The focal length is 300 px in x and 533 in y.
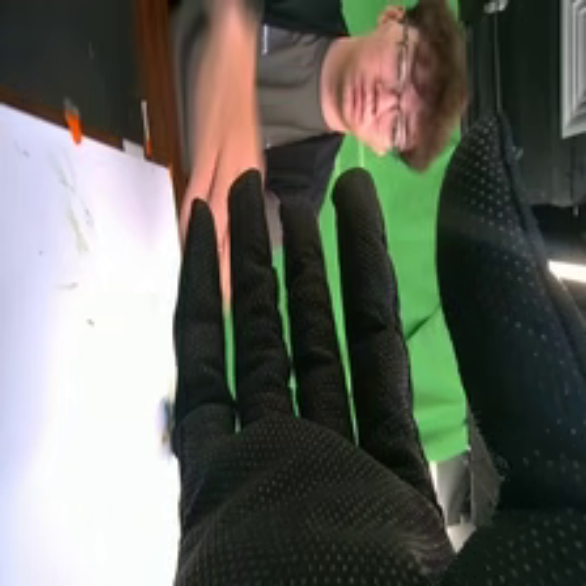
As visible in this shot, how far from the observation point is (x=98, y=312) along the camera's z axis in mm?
241

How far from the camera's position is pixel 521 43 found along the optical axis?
83.04 inches

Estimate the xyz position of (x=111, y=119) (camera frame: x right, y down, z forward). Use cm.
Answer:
(-18.0, -9.4, 28.6)

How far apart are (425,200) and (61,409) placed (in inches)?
60.38

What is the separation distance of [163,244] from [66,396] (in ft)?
0.633

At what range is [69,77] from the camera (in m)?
0.233

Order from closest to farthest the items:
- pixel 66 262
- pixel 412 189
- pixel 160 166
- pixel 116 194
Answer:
pixel 66 262
pixel 116 194
pixel 160 166
pixel 412 189

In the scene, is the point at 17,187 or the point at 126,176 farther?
the point at 126,176

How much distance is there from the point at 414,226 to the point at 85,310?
1.490 meters

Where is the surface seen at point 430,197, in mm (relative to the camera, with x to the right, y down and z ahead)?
(669, -262, 1464)

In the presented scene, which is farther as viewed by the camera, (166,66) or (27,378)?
(166,66)

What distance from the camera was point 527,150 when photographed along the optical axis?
2.136 metres

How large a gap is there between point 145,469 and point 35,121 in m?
0.191

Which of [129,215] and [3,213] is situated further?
[129,215]

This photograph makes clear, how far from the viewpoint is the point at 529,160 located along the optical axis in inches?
83.84

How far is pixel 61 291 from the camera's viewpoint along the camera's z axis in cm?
20.5

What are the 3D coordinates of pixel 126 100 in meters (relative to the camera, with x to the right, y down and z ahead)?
(-0.184, -0.116, 0.319)

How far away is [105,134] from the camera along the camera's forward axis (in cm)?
27.5

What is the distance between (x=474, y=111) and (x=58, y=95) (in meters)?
3.034

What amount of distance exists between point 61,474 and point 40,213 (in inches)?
3.86

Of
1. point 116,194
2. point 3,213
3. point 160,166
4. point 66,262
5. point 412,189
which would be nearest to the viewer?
point 3,213

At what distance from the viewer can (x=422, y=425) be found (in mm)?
1501

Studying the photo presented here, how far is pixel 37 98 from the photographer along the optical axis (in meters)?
0.200
